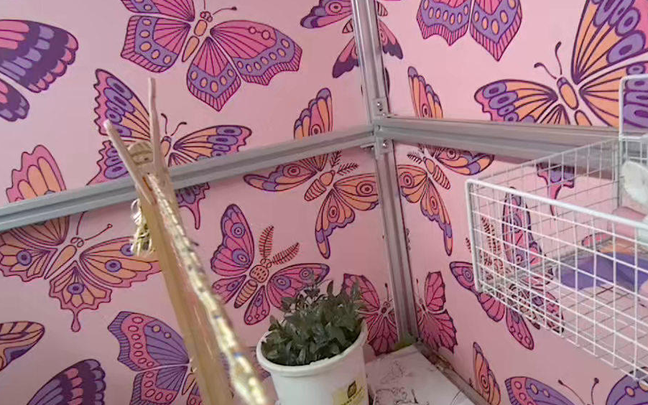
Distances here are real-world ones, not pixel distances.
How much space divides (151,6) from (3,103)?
23.4cm

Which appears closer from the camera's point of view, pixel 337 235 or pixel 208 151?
pixel 208 151

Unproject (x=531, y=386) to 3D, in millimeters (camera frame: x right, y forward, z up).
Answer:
(287, 622, -237)

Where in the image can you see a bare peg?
(200, 350)

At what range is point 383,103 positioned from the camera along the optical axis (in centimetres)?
85.7

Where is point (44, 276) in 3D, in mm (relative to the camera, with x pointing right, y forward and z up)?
(-410, 765, -107)

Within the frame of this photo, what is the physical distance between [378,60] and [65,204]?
524 mm

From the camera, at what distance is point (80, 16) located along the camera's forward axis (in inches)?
29.02

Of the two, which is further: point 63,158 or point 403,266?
point 403,266

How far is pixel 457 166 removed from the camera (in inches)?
27.10

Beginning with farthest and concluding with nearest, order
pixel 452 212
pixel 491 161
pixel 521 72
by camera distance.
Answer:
pixel 452 212 → pixel 491 161 → pixel 521 72

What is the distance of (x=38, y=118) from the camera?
0.74 m

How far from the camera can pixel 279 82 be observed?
0.83 meters

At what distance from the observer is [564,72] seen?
473 millimetres

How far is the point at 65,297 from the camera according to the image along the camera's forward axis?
776 mm

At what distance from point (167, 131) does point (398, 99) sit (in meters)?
0.37

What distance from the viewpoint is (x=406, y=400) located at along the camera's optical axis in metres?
0.76

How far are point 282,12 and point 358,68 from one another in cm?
14.8
